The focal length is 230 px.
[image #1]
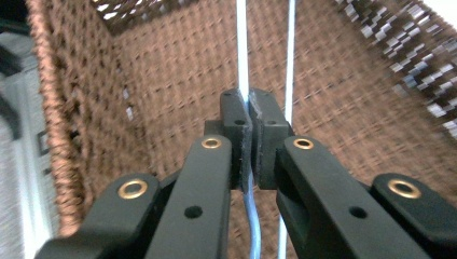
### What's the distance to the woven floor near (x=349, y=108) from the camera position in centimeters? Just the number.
21.4

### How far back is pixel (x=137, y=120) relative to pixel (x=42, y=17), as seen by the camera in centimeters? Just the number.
10.1

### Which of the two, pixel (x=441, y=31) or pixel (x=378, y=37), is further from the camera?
pixel (x=378, y=37)

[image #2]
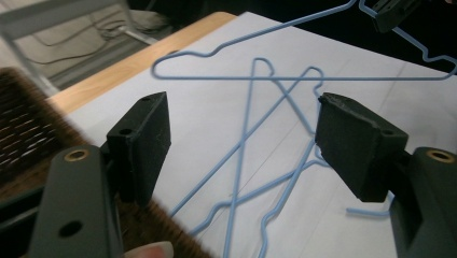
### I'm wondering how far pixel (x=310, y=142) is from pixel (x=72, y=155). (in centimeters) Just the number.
30.9

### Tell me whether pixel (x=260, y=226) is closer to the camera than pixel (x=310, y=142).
Yes

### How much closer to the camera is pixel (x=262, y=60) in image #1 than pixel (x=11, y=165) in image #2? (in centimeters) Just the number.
6.1

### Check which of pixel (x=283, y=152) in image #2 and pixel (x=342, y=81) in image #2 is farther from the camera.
pixel (x=342, y=81) in image #2

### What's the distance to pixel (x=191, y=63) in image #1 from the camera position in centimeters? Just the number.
24.3

